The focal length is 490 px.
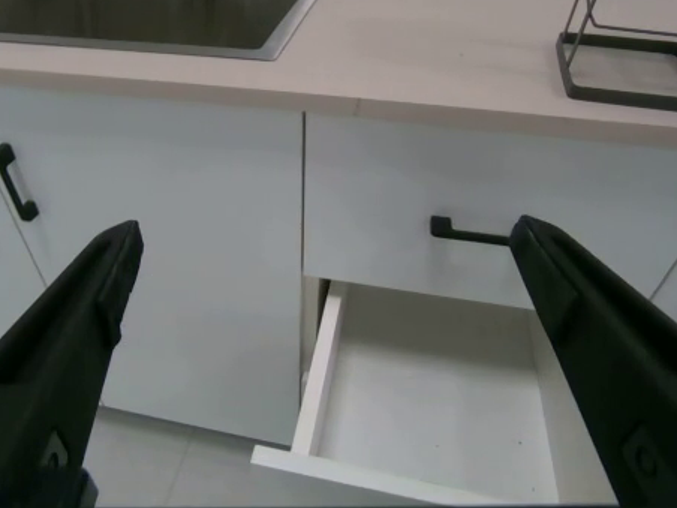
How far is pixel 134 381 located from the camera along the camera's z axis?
2.653 feet

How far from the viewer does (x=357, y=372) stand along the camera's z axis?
0.709 meters

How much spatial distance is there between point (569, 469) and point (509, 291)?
0.226m

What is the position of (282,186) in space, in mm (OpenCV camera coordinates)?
(-61, -71, 521)

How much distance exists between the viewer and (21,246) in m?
0.639

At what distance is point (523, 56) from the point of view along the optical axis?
54.0 centimetres

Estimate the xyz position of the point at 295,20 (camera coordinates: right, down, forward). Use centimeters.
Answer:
(-5.4, -28.4, 60.3)

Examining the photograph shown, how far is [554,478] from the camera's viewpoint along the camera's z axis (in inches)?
24.57

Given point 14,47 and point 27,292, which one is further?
point 27,292

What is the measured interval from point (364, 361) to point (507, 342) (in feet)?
0.730

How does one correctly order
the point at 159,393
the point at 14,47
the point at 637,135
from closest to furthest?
1. the point at 637,135
2. the point at 14,47
3. the point at 159,393

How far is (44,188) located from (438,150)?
45.9 centimetres

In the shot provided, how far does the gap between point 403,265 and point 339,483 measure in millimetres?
247

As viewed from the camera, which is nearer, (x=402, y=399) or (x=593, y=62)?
(x=593, y=62)

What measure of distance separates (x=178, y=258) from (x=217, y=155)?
0.168m

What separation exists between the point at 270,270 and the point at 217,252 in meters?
0.068

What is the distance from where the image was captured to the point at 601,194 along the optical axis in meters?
0.484

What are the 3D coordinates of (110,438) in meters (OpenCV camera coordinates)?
(-0.452, 0.365, 0.925)

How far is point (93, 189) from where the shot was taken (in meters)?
0.559

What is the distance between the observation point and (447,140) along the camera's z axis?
46.6cm

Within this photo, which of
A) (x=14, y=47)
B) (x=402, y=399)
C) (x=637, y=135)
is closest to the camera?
(x=637, y=135)

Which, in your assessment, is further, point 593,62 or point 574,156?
point 593,62

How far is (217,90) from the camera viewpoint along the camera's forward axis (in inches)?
17.53
